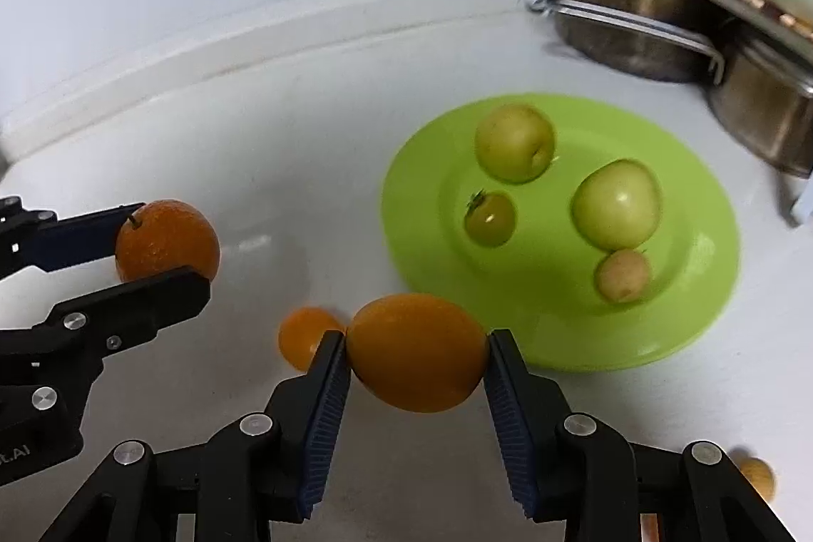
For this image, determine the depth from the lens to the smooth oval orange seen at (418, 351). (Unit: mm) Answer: The depth of the smooth oval orange seen at (418, 351) is 101 mm.
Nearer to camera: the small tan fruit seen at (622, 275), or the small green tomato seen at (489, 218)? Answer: Of the small tan fruit seen at (622, 275) and the small green tomato seen at (489, 218), nearest the camera position is the small tan fruit.
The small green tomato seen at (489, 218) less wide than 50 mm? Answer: Yes.
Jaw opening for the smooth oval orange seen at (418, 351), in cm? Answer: The width across the smooth oval orange seen at (418, 351) works out to 3.5 cm.
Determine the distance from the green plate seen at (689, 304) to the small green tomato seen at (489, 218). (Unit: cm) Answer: Taking depth into account, the green plate seen at (689, 304) and the small green tomato seen at (489, 218) are 11.5 cm apart.
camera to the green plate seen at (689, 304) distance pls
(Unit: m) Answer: The camera sees the green plate seen at (689, 304) at a depth of 0.189 m.
